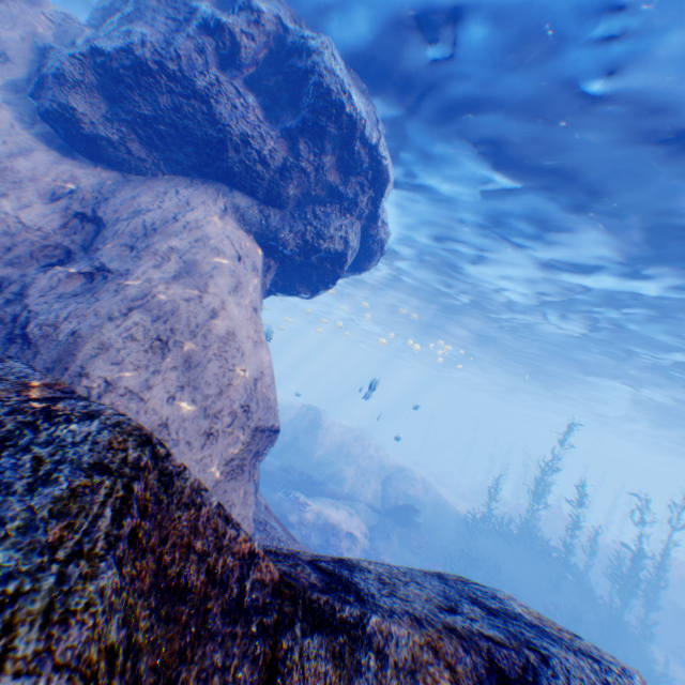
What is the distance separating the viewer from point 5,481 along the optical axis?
1.05 meters

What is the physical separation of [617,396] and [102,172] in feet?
102

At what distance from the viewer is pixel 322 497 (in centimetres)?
1639

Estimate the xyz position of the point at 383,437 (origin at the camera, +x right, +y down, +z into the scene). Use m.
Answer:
(7.18, 16.50, 59.66)

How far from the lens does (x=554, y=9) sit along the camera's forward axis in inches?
208

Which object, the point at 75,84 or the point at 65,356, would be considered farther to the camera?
the point at 75,84

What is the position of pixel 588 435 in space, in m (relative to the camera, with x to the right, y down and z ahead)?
(36.33, 13.69, 50.66)

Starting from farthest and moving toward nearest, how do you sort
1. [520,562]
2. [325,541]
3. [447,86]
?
[520,562] → [325,541] → [447,86]

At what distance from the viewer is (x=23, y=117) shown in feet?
18.6

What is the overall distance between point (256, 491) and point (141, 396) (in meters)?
2.77

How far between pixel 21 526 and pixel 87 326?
4007 millimetres

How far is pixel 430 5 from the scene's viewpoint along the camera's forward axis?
5.91 metres

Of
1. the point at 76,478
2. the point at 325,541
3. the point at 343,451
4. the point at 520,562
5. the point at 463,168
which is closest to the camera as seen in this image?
the point at 76,478

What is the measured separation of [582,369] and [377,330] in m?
19.3

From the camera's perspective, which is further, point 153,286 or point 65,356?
point 153,286

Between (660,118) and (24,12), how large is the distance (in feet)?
38.5

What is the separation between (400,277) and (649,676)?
745 inches

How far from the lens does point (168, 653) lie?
3.76 feet

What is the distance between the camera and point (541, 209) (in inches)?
377

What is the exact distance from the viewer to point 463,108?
753 cm

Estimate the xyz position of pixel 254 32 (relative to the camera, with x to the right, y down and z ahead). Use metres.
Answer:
(-1.51, -5.31, 5.87)

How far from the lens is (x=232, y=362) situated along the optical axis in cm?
537

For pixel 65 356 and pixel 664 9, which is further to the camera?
pixel 664 9
